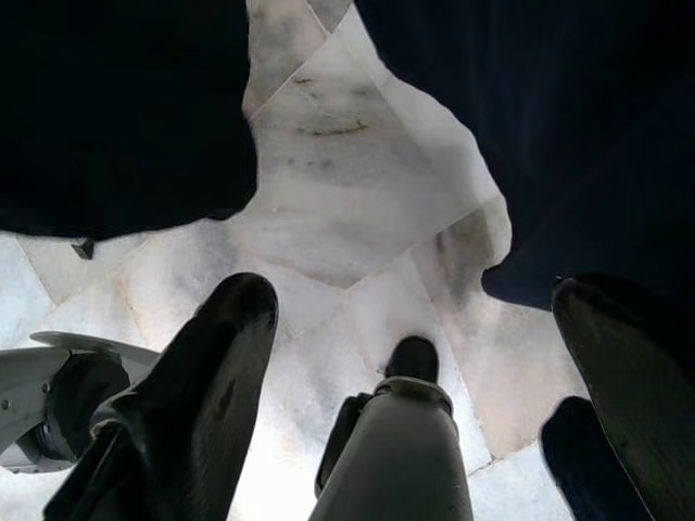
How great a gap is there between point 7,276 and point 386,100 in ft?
2.309

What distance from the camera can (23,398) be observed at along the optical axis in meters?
0.298

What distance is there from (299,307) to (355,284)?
0.302ft

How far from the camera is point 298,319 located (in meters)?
0.653

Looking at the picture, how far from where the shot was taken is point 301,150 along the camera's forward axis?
666 millimetres

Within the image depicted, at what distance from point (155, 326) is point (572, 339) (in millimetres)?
703

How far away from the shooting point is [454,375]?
607 millimetres

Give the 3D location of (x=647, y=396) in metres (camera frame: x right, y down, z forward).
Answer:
(0.051, 0.024, 0.073)

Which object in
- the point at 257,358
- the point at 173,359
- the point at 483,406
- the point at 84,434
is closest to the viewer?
the point at 173,359

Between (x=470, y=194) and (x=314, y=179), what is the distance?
0.229m

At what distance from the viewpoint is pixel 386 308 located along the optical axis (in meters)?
0.630

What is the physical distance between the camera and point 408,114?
639 mm

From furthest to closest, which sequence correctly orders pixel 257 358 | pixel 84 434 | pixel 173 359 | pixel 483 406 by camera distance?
pixel 483 406 → pixel 84 434 → pixel 257 358 → pixel 173 359

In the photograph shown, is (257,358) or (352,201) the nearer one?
(257,358)

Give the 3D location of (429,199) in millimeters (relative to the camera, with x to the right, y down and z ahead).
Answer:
(118, -79, 626)

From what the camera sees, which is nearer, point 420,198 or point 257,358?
point 257,358

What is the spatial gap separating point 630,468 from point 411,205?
1.841 ft

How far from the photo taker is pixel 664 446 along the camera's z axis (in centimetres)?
7.2

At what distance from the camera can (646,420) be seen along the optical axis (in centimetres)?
7.5

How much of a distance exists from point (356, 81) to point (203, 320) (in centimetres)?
64.2

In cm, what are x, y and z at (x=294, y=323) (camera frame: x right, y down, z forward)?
(-7.8, 10.3, 65.4)

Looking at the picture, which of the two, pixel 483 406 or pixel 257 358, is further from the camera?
pixel 483 406

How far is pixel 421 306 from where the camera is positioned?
2.034 feet
